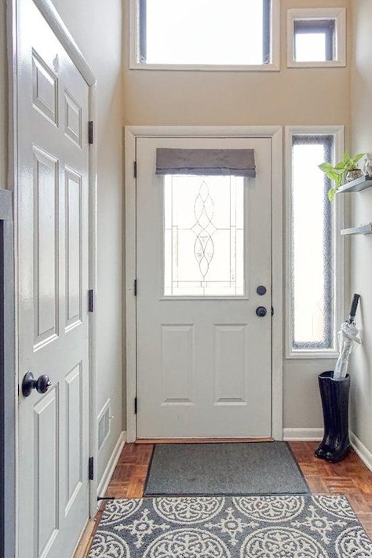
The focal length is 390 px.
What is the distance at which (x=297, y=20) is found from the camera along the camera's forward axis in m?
2.70

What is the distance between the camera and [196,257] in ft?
9.17

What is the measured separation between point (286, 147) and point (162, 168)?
2.92 feet

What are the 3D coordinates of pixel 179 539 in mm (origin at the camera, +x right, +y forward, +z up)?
(-28, 1880, -1198)

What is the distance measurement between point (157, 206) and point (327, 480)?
6.66 feet

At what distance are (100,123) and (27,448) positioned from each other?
1667 millimetres

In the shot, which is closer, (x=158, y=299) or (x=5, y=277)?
(x=5, y=277)

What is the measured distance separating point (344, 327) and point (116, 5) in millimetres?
2594

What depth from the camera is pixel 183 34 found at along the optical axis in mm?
2778

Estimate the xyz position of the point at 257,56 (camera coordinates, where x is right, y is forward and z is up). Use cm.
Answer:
(52, 277, 163)

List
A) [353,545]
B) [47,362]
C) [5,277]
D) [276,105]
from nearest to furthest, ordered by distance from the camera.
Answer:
[5,277]
[47,362]
[353,545]
[276,105]

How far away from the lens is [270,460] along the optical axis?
2.55 metres

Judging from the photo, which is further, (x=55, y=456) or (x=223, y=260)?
(x=223, y=260)

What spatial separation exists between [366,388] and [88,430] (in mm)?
1706

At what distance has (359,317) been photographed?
262 centimetres

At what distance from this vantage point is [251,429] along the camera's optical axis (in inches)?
111

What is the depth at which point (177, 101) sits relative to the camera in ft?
8.99

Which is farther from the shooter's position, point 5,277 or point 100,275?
point 100,275

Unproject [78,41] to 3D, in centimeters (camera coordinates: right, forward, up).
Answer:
(-50, 179, 110)

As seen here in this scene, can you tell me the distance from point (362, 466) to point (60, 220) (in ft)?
7.55

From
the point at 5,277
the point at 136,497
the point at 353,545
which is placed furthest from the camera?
the point at 136,497

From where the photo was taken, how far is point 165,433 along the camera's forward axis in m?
2.84

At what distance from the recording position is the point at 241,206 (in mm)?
2755
